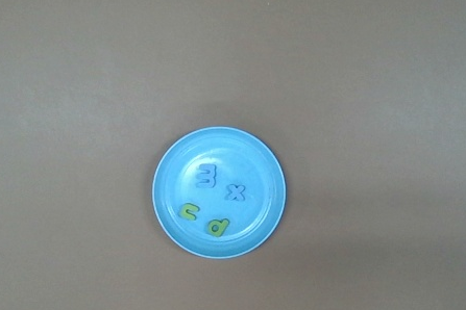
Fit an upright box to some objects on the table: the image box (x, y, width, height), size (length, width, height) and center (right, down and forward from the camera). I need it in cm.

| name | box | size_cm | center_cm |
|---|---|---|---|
| blue plate | [152, 127, 134, 132] | [19.6, 19.4, 2.0] | [-2.1, 5.9, 62.0] |

